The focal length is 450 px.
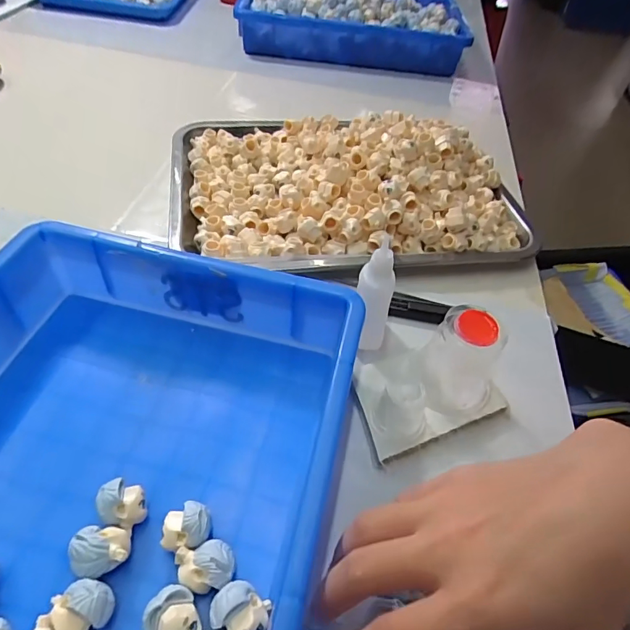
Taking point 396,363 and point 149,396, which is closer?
point 149,396

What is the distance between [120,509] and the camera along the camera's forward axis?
0.241 meters

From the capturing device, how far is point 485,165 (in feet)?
1.620

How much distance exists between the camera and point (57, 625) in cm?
20.7

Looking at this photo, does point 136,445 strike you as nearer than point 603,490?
No

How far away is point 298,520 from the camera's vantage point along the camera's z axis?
0.848 feet

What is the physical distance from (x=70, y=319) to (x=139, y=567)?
19.2 centimetres

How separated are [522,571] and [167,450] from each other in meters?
0.205

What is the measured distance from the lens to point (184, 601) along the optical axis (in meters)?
0.220

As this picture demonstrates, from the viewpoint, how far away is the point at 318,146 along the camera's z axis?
19.47 inches

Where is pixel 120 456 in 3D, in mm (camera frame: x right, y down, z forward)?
(-120, 87, 279)

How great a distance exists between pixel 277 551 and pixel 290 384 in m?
0.111

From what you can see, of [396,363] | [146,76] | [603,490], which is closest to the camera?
[603,490]

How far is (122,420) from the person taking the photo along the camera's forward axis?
294mm

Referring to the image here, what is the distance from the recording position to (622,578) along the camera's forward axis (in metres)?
0.160

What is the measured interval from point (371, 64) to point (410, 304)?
0.507 metres

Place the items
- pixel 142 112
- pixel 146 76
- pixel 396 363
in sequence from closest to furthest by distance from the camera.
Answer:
pixel 396 363 < pixel 146 76 < pixel 142 112

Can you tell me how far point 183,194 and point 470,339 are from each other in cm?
30.6

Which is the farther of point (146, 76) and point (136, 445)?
point (146, 76)

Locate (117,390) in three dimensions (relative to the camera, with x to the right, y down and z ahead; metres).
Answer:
(-0.133, 0.051, 0.307)

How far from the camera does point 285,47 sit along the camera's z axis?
2.307 feet

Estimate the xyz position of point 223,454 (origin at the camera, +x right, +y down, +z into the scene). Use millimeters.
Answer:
(-57, 88, 284)

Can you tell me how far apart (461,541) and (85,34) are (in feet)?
3.166
